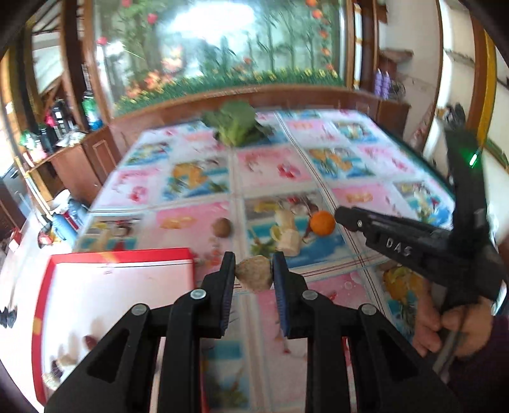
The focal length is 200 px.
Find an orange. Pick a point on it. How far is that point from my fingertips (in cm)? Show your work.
Where the fingertips would meet: pixel (252, 260), depth ≈ 13.1 cm
Orange: pixel (322, 222), depth ≈ 23.0 cm
Ahead = object depth − fingertip depth = 23.0 − 13.1 = 9.9 cm
Right of the fingertips ≈ 8.6 cm
Down from the fingertips ≈ -1.8 cm
Total distance = √(ahead² + right² + down²) = √(9.9² + 8.6² + (-1.8)²) = 13.2 cm
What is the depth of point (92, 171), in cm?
104.2
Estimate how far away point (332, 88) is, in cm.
112.3
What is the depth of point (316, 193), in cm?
30.0
